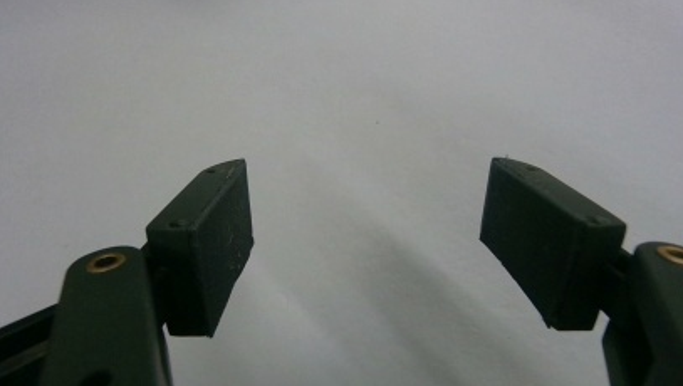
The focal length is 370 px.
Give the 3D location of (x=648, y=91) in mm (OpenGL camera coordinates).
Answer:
(147, 49, -173)

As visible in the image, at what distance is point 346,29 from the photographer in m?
0.203

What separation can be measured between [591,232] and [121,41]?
0.798 ft

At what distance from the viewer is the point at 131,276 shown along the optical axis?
0.213 ft

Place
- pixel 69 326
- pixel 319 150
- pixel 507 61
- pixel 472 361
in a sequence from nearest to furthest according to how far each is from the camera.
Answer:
pixel 69 326 < pixel 472 361 < pixel 319 150 < pixel 507 61

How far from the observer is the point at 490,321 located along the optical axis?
0.127 m

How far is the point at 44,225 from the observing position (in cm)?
15.4

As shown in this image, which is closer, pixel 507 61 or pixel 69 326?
pixel 69 326

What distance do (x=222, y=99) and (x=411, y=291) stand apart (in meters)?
0.129

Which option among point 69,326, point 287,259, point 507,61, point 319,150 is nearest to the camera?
point 69,326

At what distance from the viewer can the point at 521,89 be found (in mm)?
177

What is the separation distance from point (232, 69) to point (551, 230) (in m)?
0.171

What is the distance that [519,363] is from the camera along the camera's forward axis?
12.0 cm

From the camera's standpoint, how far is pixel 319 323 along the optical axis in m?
0.130

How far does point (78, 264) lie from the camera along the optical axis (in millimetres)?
68

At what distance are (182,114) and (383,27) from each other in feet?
0.387

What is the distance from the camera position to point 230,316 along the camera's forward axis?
5.20 inches

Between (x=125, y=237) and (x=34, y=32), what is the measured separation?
0.534 feet

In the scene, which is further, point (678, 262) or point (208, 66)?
point (208, 66)

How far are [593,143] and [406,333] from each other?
0.119 metres

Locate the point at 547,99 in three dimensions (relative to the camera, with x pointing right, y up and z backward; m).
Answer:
(0.099, 0.045, -0.173)

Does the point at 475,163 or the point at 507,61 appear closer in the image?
the point at 475,163

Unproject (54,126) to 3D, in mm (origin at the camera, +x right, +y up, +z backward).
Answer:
(-143, 33, -180)
